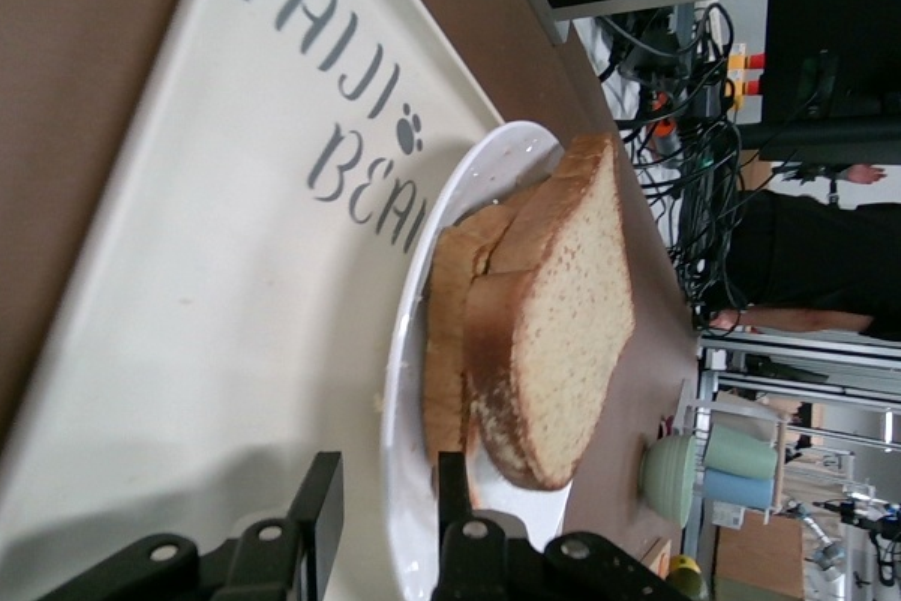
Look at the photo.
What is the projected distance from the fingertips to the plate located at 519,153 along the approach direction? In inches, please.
3.8
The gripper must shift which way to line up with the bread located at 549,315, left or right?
right
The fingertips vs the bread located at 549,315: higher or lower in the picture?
lower
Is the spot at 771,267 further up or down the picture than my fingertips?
up
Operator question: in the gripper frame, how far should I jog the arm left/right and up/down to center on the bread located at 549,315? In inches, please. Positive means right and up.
+2.2, +1.6
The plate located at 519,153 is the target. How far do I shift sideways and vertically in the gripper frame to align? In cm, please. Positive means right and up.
+5.0, +10.3
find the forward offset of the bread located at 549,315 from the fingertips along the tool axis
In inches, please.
2.1
